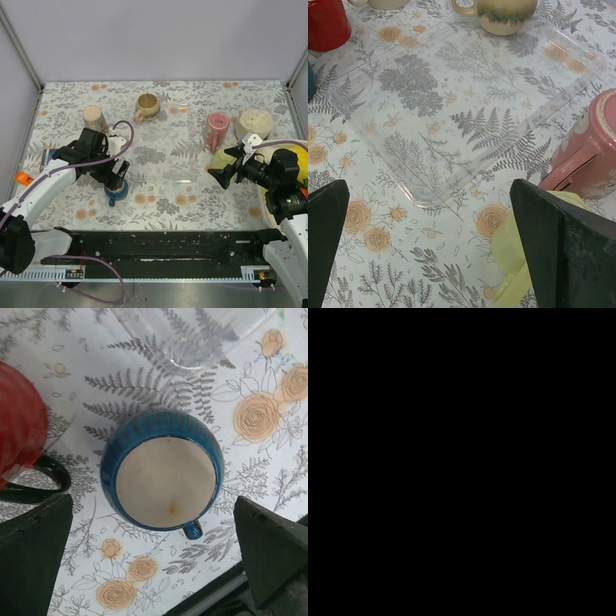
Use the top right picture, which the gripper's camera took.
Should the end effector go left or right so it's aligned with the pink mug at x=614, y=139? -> right
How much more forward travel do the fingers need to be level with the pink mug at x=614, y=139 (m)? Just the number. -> 0.100
